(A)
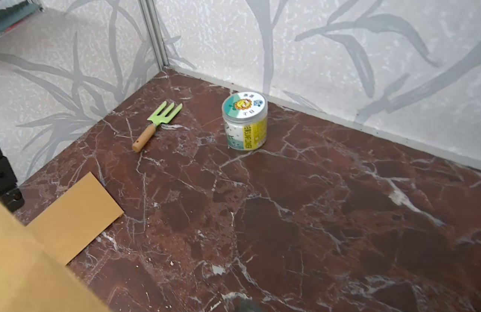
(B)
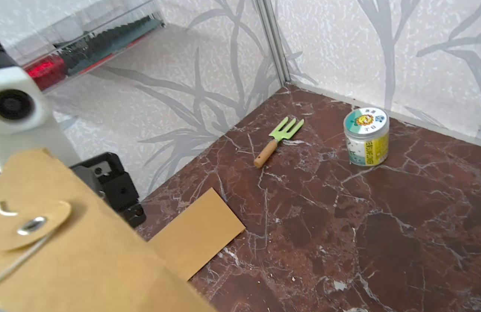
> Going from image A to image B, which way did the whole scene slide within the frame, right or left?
Right.
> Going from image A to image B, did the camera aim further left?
Yes.
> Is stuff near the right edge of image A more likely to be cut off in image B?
Yes.
